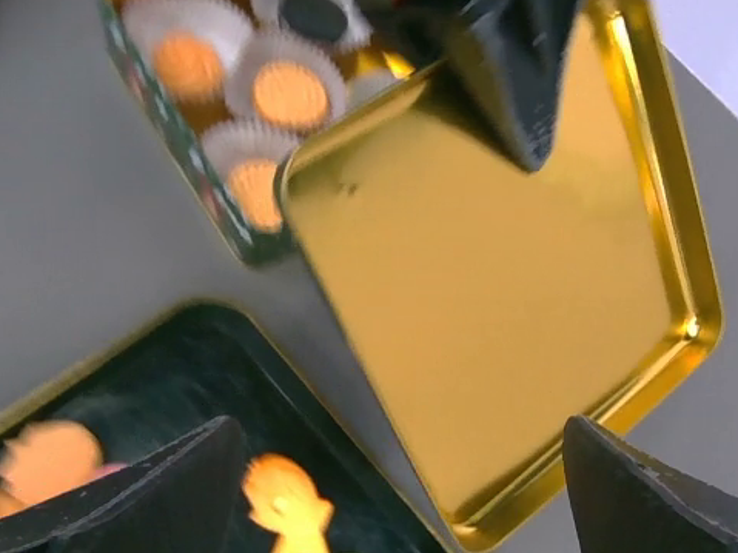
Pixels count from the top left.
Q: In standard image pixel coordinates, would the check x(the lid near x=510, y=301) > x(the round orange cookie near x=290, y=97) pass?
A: yes
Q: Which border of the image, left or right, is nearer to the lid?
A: right
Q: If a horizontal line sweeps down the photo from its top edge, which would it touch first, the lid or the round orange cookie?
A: the round orange cookie
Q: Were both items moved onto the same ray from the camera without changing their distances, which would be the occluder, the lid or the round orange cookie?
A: the lid
